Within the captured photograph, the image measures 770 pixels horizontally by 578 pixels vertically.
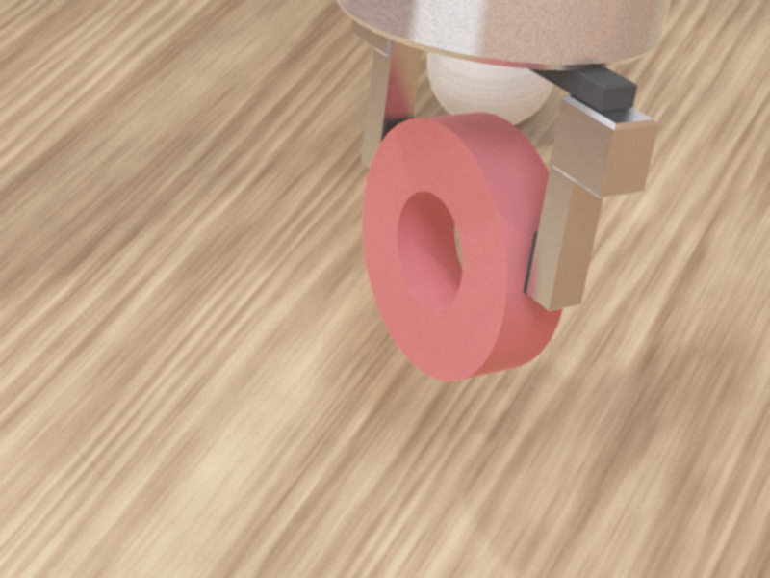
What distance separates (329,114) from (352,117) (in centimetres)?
1.0

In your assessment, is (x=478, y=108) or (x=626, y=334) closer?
(x=626, y=334)

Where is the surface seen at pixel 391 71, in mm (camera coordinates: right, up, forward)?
(2, 59, 377)

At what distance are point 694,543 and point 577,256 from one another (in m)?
0.15

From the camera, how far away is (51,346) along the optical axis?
1.666ft

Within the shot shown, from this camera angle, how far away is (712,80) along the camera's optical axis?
0.62 metres

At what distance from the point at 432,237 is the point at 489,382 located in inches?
4.70

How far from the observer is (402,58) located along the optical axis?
0.38 meters

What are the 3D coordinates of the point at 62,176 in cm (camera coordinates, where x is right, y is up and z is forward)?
(-13.5, 4.7, 57.8)

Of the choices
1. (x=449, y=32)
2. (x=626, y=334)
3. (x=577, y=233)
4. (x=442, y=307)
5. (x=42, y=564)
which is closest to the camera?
(x=449, y=32)

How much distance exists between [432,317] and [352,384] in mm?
128

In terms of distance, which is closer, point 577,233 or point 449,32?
point 449,32

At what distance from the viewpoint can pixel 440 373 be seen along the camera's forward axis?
0.37m

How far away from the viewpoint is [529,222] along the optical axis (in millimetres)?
339

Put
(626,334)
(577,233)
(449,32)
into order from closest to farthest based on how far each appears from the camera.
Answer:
(449,32) < (577,233) < (626,334)

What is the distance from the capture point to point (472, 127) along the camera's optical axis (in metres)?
0.35

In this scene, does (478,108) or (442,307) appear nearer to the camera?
(442,307)

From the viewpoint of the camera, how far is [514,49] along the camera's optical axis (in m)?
0.30

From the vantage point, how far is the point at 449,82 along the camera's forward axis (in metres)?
0.57

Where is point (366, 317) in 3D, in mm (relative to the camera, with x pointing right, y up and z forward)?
(-7, -11, 515)

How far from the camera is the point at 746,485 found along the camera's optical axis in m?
0.46

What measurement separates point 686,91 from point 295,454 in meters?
0.26

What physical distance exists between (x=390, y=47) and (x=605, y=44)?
0.08 metres
